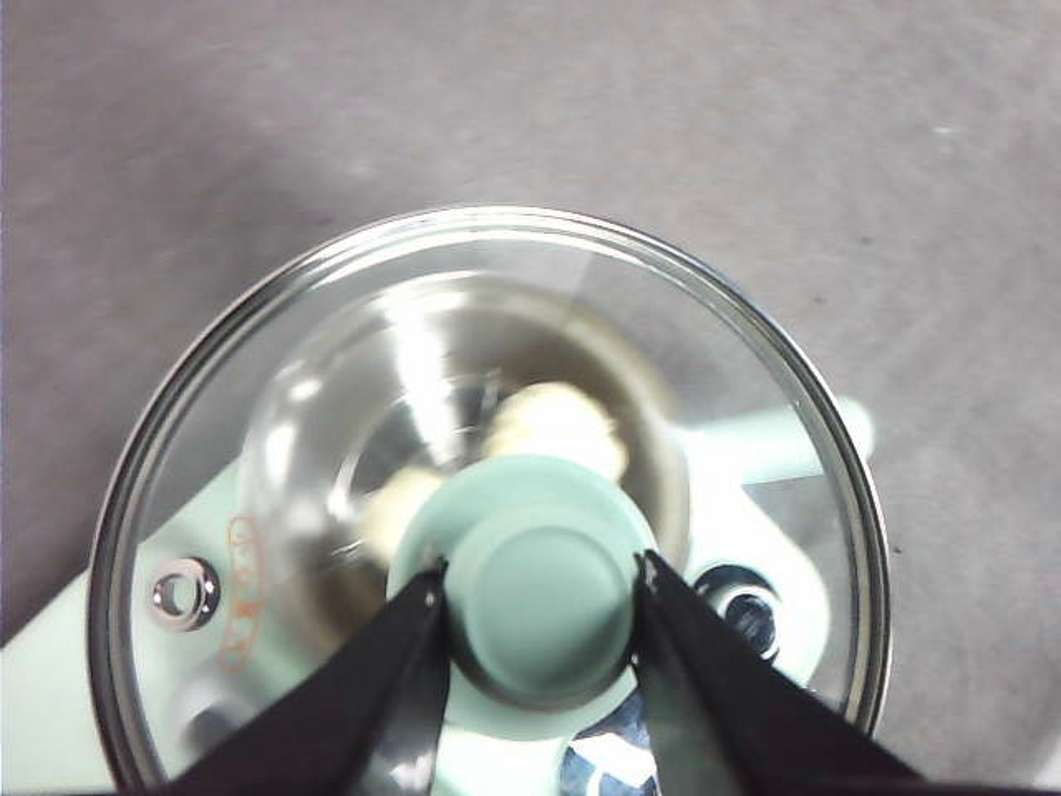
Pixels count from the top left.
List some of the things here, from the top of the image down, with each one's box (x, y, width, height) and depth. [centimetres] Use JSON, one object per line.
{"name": "stainless steel bowl", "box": [239, 272, 449, 378], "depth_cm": 18.4}
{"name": "white egg", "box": [482, 383, 146, 98], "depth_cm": 18.9}
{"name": "white egg", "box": [358, 466, 85, 98], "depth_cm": 18.9}

